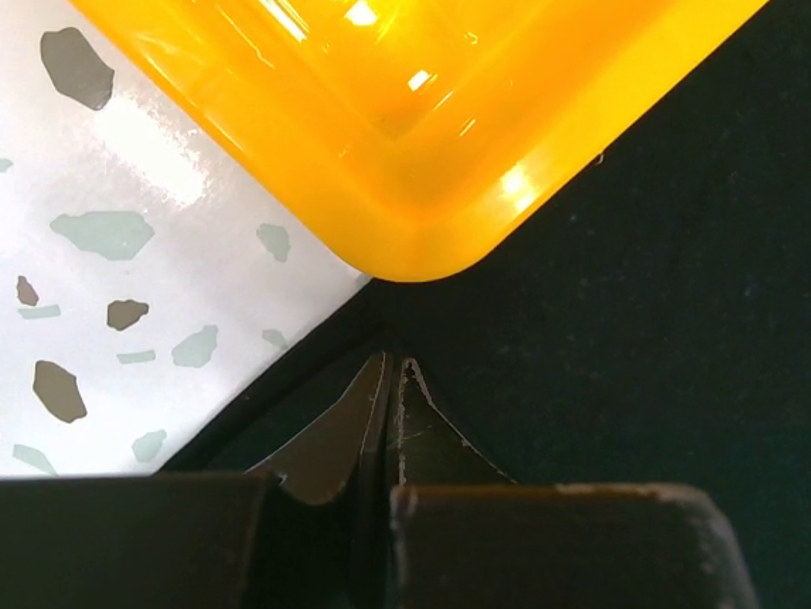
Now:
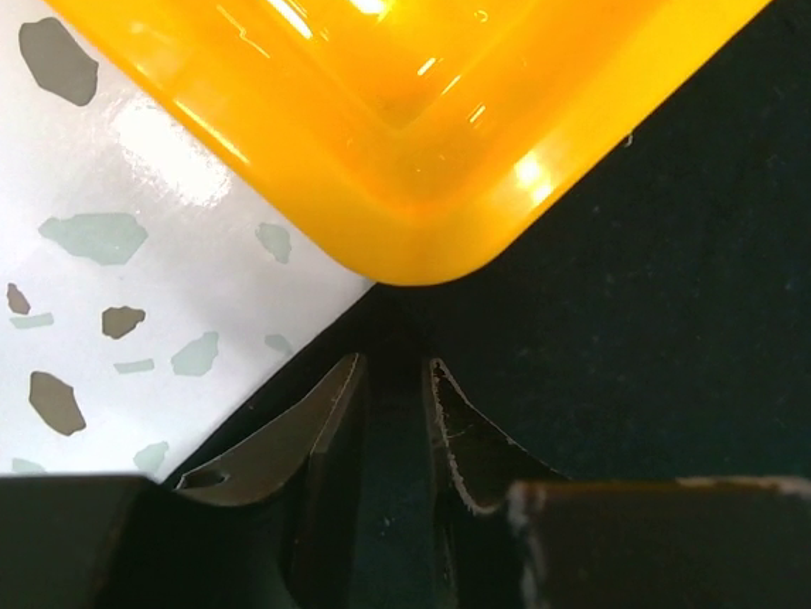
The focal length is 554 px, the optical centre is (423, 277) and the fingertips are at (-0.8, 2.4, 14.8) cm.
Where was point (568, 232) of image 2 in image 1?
[545, 238]
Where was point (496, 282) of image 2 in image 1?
[479, 282]
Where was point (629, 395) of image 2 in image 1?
[601, 392]
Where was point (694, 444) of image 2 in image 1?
[660, 438]
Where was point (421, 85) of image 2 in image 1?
[415, 100]
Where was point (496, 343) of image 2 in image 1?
[478, 340]
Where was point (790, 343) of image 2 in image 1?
[748, 345]
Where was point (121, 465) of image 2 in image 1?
[120, 454]
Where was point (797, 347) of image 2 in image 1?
[755, 349]
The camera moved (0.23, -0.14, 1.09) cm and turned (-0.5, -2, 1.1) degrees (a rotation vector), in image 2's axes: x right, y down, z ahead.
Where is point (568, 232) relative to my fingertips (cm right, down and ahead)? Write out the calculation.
Same point in image 1: (545, 238)
Lens distortion: small
Corrected for the turn = (545, 238) rotated by (0.5, 2, -1.1) degrees = (565, 230)
Disparity in x = 565 - 568 = -3 px, too small to triangulate
Depth ≈ 15.0 cm
Right of the camera = (x - centre x) · depth / focal length = (568 - 423) · 15.0 / 554 = 3.9 cm
Down from the camera = (y - centre y) · depth / focal length = (232 - 277) · 15.0 / 554 = -1.2 cm
From the fingertips = (right, down, depth) - fingertips = (3.9, -1.2, 15.0) - (-0.8, 2.4, 14.8) = (4.7, -3.6, 0.2) cm
Would closing now pinch that exact spot? no
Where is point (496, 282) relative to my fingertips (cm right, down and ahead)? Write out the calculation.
Same point in image 1: (479, 282)
Lens distortion: small
Corrected for the turn = (479, 282) rotated by (0.5, 2, -1.1) degrees = (499, 276)
Disparity in y = 276 - 282 = -6 px, too small to triangulate
Depth ≈ 15.3 cm
Right of the camera = (x - centre x) · depth / focal length = (496 - 423) · 15.3 / 554 = 2.0 cm
Down from the camera = (y - centre y) · depth / focal length = (282 - 277) · 15.3 / 554 = 0.1 cm
From the fingertips = (right, down, depth) - fingertips = (2.0, 0.1, 15.3) - (-0.8, 2.4, 14.8) = (2.8, -2.3, 0.5) cm
Would closing now pinch that exact spot? no
